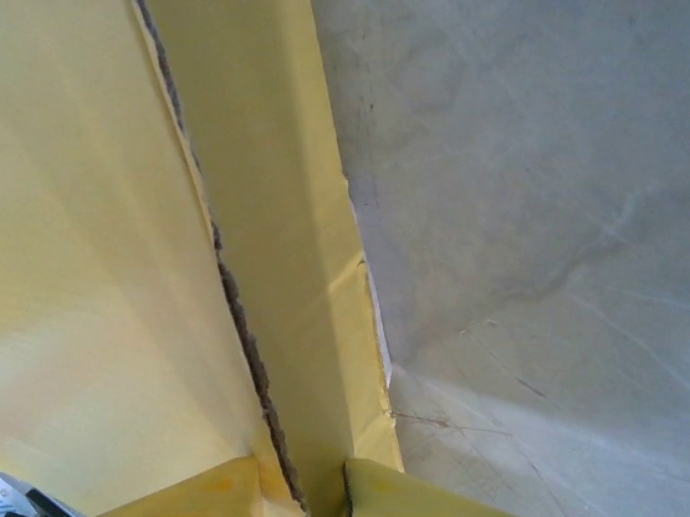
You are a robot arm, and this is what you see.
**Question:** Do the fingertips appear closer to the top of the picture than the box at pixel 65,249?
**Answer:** no

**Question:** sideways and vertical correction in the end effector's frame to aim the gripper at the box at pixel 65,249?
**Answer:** left by 6.0 cm, up by 3.0 cm

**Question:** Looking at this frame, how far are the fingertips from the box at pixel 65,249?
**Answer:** 8.2 cm

